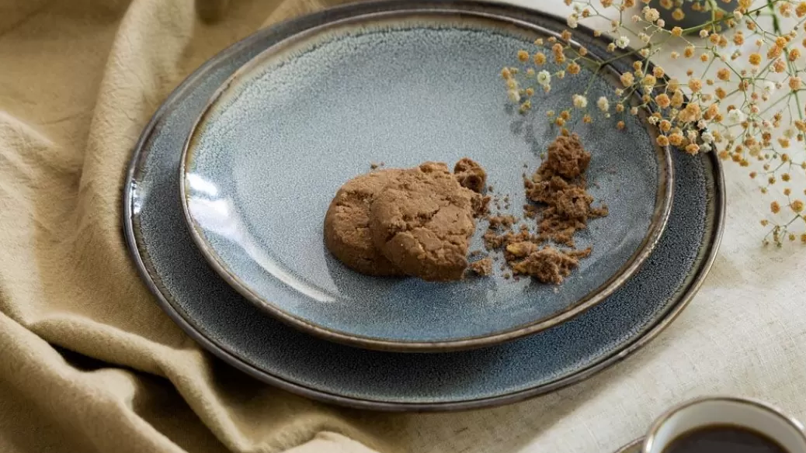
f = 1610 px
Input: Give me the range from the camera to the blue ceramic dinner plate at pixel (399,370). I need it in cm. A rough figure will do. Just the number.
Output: 69
